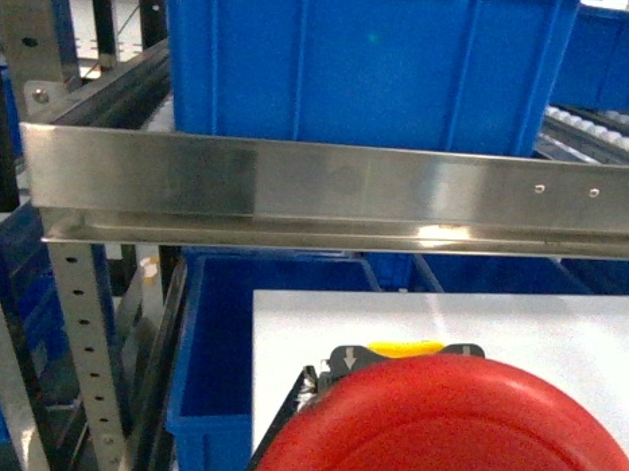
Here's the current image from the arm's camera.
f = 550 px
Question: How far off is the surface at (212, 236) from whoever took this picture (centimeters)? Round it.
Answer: 48 centimeters

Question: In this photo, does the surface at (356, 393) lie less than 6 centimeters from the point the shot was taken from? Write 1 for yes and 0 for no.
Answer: 0

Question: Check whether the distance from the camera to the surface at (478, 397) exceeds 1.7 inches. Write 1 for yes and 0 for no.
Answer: 1

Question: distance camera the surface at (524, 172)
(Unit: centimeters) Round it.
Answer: 48 centimeters

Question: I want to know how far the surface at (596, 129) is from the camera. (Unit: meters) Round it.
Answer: 0.82 meters

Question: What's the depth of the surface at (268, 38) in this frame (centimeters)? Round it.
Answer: 42 centimeters

